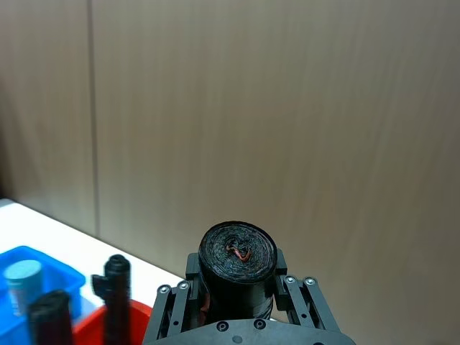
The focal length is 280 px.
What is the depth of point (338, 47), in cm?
38.2
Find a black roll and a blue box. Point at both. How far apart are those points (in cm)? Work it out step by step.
Black roll: at (237, 251), depth ≈ 13.8 cm
Blue box: at (60, 276), depth ≈ 48.6 cm
Gap across the image ≈ 32.9 cm
Depth gap = 48.6 − 13.8 = 34.8 cm
Total distance = √(gap across the image² + depth gap²) = √(32.9² + 34.8²) = 47.9 cm
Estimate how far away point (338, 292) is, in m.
0.463
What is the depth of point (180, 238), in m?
0.588
